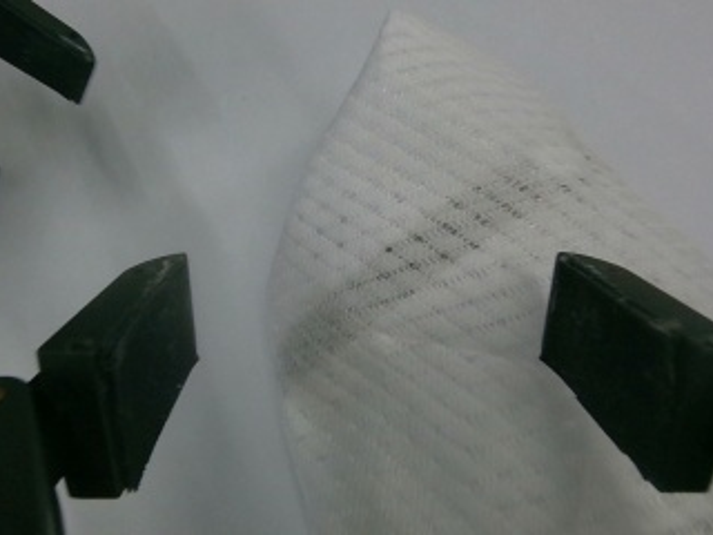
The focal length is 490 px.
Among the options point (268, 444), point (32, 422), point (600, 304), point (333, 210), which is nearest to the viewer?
point (32, 422)

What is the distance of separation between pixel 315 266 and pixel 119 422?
0.365 ft

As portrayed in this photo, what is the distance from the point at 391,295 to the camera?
0.533 ft

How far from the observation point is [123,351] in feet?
0.226

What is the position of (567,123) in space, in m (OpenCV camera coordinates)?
(0.083, -0.057, 0.193)

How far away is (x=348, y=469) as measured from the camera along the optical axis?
14.5cm

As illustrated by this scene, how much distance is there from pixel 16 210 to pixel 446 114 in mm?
182

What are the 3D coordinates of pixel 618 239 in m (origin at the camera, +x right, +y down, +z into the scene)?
(0.090, -0.010, 0.168)

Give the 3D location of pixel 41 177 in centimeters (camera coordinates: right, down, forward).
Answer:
(-13.6, -3.9, 20.3)

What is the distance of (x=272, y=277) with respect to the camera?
174mm

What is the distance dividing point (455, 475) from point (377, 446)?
0.024 m

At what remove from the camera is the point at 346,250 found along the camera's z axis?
6.88 inches

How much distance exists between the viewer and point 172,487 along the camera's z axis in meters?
0.147

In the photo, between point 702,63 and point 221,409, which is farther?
point 702,63

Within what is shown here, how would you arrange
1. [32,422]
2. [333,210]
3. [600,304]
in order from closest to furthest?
[32,422] < [600,304] < [333,210]

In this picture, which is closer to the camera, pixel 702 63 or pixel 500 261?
pixel 500 261

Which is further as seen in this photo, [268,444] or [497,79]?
[497,79]

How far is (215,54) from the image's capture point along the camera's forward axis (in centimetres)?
22.9

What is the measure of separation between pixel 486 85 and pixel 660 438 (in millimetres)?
167

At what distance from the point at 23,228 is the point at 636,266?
23.1 cm

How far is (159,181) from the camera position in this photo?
19.7 centimetres

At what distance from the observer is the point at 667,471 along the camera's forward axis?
72mm

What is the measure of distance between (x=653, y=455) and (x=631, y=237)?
0.374 ft
